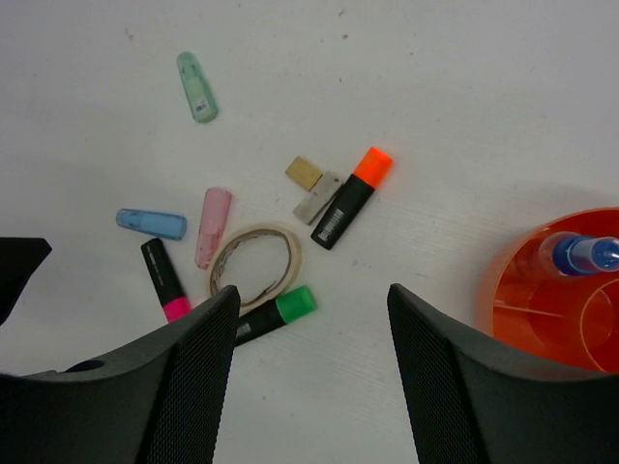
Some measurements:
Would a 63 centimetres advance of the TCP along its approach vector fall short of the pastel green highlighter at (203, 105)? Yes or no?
no
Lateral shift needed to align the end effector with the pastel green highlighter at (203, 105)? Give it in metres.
0.121 metres to the left
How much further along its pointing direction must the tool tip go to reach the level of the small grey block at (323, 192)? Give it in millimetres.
187 millimetres
